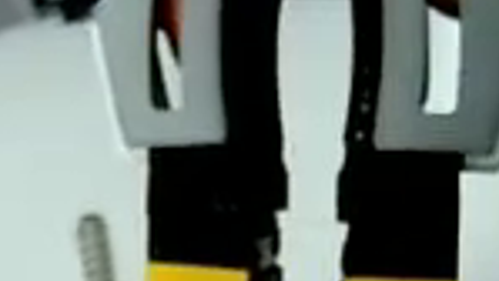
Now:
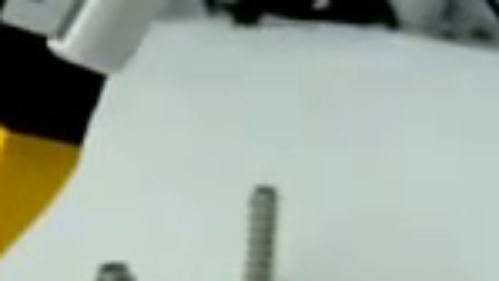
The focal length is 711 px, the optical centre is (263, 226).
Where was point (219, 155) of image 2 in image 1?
[59, 171]
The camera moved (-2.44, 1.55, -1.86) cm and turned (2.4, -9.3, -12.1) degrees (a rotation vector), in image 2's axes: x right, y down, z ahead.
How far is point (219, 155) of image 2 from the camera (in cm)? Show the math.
Match in image 1: (59, 171)
Lens distortion: too large to triangulate
Estimated depth ≈ 58.3 cm
